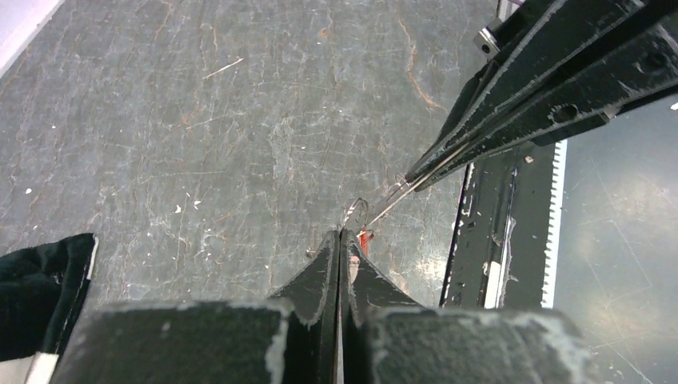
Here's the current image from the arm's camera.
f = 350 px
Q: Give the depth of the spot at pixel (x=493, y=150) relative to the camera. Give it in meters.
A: 0.168 m.
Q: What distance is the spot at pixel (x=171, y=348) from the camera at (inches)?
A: 1.2 in.
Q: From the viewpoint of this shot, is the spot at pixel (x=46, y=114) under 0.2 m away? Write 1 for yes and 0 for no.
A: 0
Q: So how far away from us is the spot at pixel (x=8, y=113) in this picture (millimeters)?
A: 493 mm.
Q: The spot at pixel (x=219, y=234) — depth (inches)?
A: 17.1 in.
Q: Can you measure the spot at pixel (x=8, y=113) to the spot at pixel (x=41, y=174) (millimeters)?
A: 122 mm.
